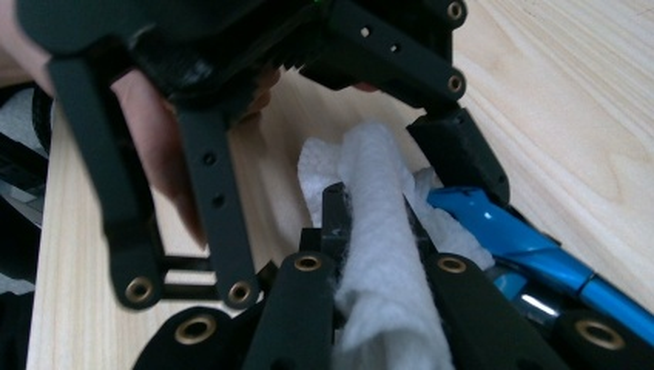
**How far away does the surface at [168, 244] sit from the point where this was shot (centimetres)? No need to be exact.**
~15 centimetres.

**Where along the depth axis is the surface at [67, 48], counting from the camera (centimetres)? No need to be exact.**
~6 centimetres.

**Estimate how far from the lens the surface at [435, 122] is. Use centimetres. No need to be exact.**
~11 centimetres.

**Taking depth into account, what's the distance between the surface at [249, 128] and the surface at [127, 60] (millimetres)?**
~103 millimetres.

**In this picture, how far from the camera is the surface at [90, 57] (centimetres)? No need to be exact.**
~7 centimetres.

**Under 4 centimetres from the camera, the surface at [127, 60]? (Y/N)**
N.

